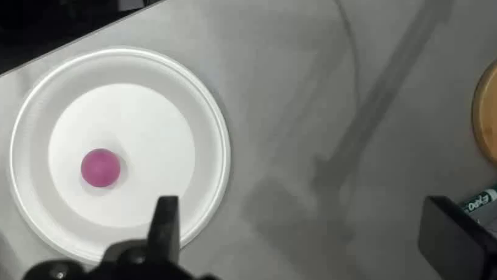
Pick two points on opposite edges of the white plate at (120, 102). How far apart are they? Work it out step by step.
Actual size ≈ 22.0 cm
Edge pixels: (9, 174), (226, 130)
Size in pixels = sqrt((226 - 9)^2 + (174 - 130)^2) = 221 px
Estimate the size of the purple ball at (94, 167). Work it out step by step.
Actual size ≈ 3.8 cm
Edge pixels: (81, 167), (120, 167)
Size in pixels = 120 - 81 = 39 px
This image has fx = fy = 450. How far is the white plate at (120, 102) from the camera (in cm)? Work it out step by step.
Depth = focal length * actual size / size in pixels = 450 * 22.0 / 221 = 44.8 cm
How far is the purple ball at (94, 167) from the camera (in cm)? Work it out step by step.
Depth = focal length * actual size / size in pixels = 450 * 3.8 / 39 = 43.8 cm
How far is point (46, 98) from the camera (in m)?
0.440
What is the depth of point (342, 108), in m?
0.535
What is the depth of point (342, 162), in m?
0.540
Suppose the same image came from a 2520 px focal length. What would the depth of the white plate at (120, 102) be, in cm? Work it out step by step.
Depth = focal length * actual size / size in pixels = 2520 * 22.0 / 221 = 250.9 cm
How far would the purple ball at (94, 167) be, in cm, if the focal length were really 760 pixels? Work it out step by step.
Depth = focal length * actual size / size in pixels = 760 * 3.8 / 39 = 74.1 cm
